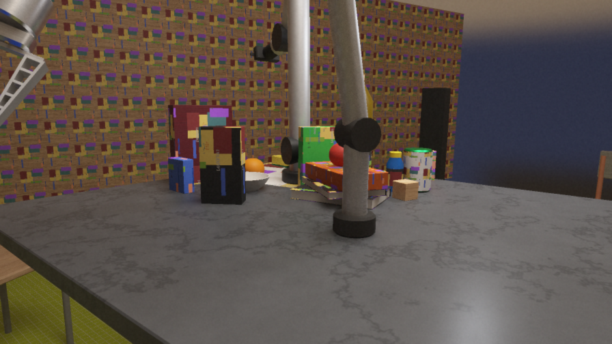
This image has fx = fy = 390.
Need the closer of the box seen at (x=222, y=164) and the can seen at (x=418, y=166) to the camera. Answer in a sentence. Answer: The box is closer.
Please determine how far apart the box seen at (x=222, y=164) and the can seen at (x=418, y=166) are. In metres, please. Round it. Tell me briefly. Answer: roughly 0.49 m
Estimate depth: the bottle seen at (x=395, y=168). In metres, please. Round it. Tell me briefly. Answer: 0.99 m.
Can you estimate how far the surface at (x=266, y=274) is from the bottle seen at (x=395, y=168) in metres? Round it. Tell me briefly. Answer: About 0.58 m.
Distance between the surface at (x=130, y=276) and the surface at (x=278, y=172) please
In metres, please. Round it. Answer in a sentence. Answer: They're about 0.81 m apart.
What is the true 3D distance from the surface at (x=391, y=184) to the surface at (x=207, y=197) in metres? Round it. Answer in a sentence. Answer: That's roughly 0.46 m.
